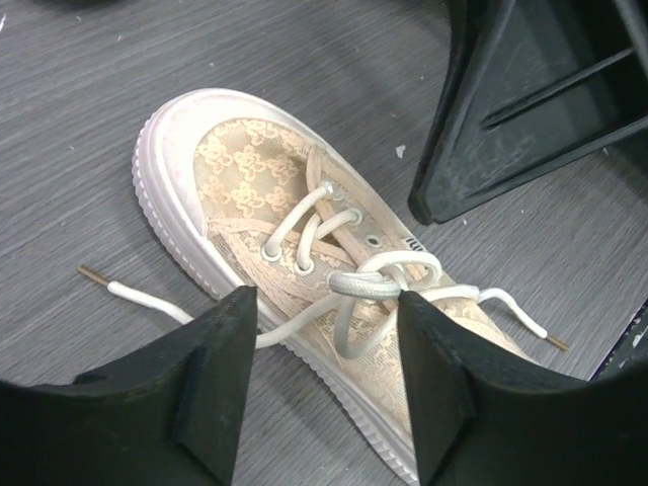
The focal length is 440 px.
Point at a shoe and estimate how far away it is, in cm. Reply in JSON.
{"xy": [215, 166], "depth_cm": 19.8}
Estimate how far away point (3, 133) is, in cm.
22.1
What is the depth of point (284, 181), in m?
0.221
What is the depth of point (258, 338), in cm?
18.4
